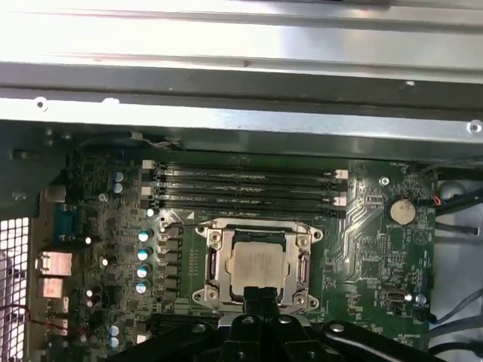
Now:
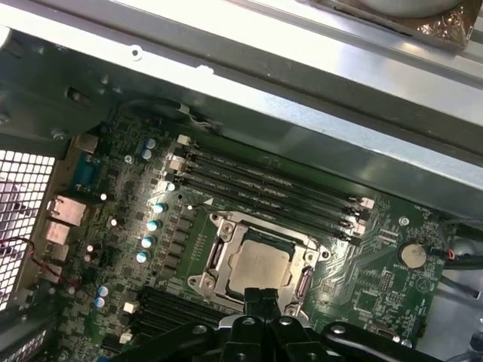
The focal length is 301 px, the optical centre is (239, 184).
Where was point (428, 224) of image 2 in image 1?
[408, 177]
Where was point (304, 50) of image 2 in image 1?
[243, 43]
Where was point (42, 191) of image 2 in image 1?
[25, 253]
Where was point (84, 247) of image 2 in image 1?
[85, 293]
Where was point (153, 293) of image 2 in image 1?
[163, 319]
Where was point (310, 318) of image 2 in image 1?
[320, 301]
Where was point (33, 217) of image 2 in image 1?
[24, 280]
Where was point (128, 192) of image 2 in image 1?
[111, 229]
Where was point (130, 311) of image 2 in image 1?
[144, 342]
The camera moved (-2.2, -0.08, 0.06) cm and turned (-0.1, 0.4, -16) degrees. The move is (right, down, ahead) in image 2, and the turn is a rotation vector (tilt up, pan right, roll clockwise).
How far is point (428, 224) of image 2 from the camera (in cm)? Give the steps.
In image 1: (408, 177)
Lens distortion: small
With the camera's turn undone = (408, 177) rotated by (0.1, -0.4, 16) degrees = (401, 223)
Disparity in x = 401 - 428 = -27 px
Pixels from centre = 401 - 239 = 162 px
Depth = (focal length * move right - pixels from centre * move ahead) / disparity = (301 * (-2.2) - 162 * 0.06) / (-27) = (-662.2 - 9.72) / (-27) = -671.92 / (-27) = 24.9 cm
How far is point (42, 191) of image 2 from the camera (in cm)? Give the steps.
In image 1: (25, 253)
Lens distortion: small
With the camera's turn undone = (25, 253) rotated by (0.1, -0.4, 16) degrees = (11, 191)
Disparity in x = 11 - 42 = -31 px
Pixels from centre = 11 - 239 = -228 px
Depth = (focal length * move right - pixels from centre * move ahead) / disparity = (301 * (-2.2) - (-228) * 0.06) / (-31) = (-662.2 - (-13.68)) / (-31) = -648.52 / (-31) = 20.9 cm
